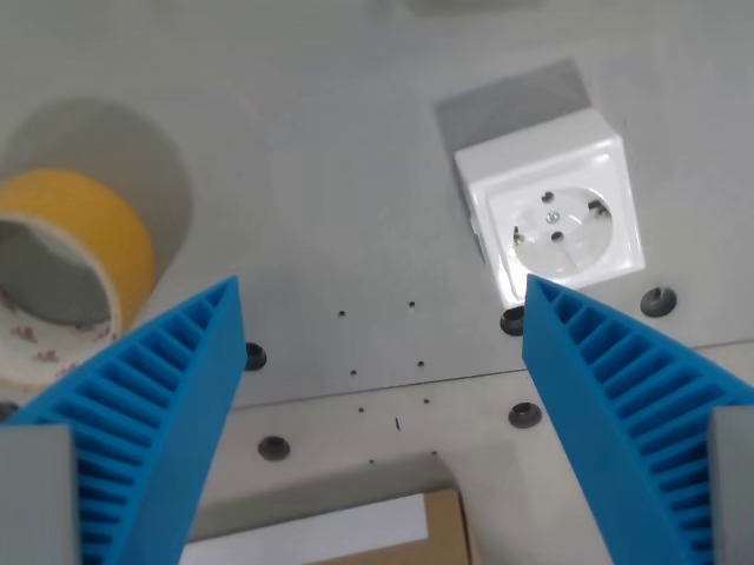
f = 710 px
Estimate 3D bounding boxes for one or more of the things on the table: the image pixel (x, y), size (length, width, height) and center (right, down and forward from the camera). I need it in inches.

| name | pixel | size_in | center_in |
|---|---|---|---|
| white power socket | [553, 200] | [2.4, 2.3, 2.0] | [2.8, -1.3, 12.2] |

